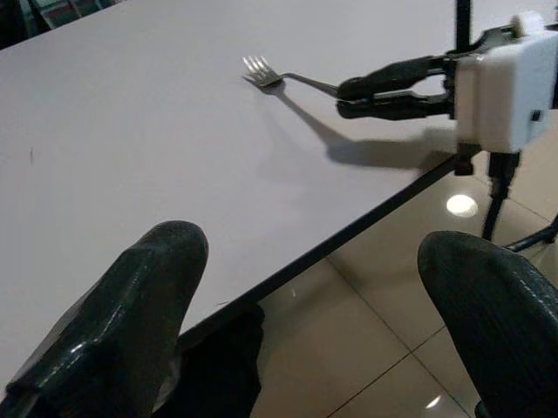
Figure out the depth difference between the spot at pixel (325, 362) and the closer spot at pixel (515, 16)
In centimeters, please. No need to be exact.
=> 63 centimeters
what is distance of the spot at pixel (524, 45) to the camera
In centimeters, please. No need to be exact.
=> 15 centimeters
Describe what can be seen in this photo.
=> A dark gripper attached to a white housing holds a metal fork by its handle over a pale table. Two dark fingers of the gripper carrying the camera show at the bottom of the view. Beyond the table's dark edge is a shiny tiled floor.
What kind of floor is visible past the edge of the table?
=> It is a shiny, light-coloured tiled floor.
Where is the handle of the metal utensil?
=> Its handle is between the dark jaws of the gripper at the upper right.
Farther one, the spot at pixel (350, 395) or the fork located at (266, 70)?
=> the spot at pixel (350, 395)
Tell me the distance from the viewpoint to the spot at pixel (513, 121). In centimeters, please. No need to be exact.
=> 15 centimeters
